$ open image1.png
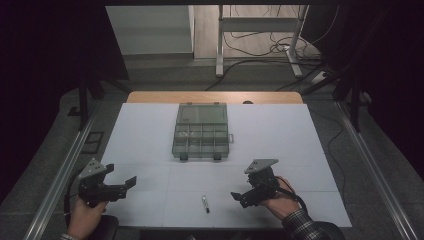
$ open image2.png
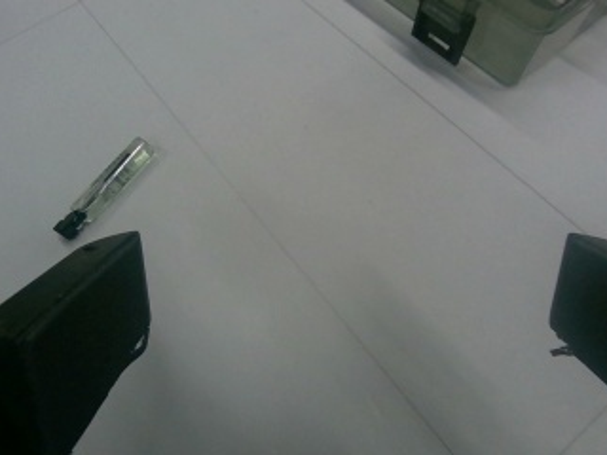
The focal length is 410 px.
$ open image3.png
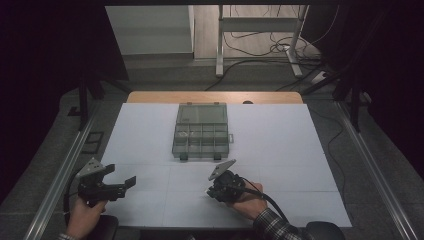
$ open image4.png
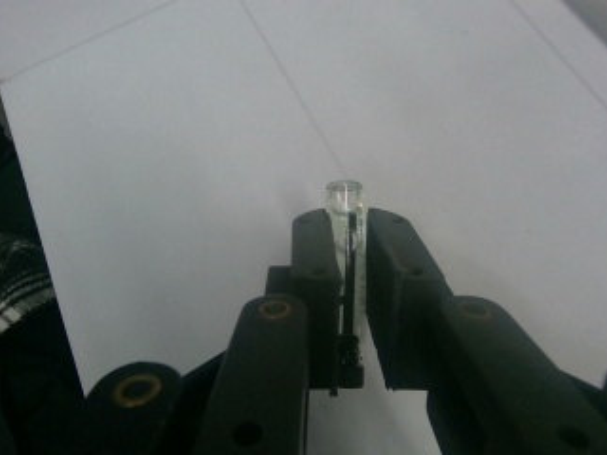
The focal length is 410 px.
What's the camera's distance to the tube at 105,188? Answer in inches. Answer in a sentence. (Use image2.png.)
I'd estimate 7.0 inches.
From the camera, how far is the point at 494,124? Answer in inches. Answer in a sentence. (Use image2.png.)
The camera is 7.0 inches from the point at 494,124.
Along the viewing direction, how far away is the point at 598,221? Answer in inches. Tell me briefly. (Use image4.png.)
Roughly 5.2 inches from the viewpoint.
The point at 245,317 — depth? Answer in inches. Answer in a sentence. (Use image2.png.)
It's roughly 6.0 inches from the lens.
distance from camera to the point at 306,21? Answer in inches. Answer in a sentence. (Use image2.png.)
It's about 8.3 inches away.
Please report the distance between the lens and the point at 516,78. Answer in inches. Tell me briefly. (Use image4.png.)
5.9 inches.
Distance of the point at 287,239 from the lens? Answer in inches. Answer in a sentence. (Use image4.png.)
That's 5.5 inches.
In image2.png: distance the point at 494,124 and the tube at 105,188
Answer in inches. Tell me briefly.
Somewhere around 6.7 inches.
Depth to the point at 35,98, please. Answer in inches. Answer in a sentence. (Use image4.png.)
It's 6.6 inches away.
